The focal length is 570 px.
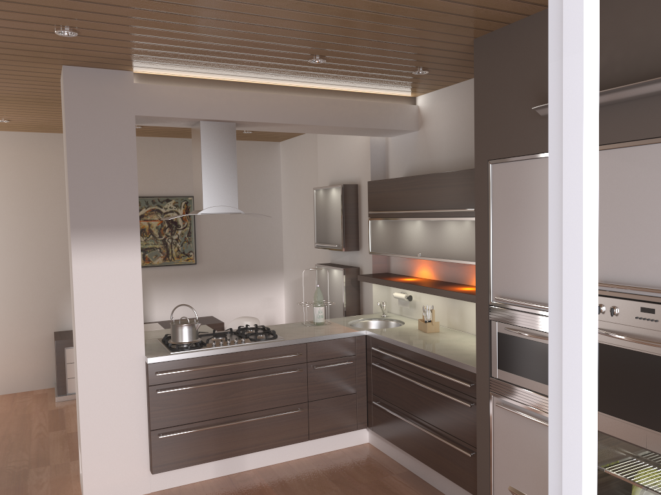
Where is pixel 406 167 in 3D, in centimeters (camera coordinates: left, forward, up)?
(-62, 471, 66)

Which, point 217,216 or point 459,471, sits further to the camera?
point 217,216

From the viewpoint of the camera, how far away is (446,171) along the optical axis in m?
4.26

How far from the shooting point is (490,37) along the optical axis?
116 inches

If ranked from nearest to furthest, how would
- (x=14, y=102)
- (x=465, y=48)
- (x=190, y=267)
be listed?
(x=465, y=48) → (x=14, y=102) → (x=190, y=267)

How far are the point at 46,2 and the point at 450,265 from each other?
3.02 meters

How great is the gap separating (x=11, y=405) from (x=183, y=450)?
2.83 meters

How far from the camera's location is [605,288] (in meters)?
2.41

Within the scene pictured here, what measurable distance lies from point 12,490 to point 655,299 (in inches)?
156

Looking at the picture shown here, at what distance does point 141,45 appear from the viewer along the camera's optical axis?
3.03 m

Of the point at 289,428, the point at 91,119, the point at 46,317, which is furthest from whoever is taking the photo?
the point at 46,317

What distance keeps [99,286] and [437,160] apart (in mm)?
2547

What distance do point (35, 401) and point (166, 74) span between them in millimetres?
3786

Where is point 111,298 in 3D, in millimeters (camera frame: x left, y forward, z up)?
(1360, 3562, -319)

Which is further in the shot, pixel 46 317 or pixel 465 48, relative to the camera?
pixel 46 317

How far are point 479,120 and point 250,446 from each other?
2.60 metres

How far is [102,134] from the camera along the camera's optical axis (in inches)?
138

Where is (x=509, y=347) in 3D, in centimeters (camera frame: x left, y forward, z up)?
(-91, 292, -51)

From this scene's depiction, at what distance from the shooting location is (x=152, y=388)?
142 inches

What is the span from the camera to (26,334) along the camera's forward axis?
597cm

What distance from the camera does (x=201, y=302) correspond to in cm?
679

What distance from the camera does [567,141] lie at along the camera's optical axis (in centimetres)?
53
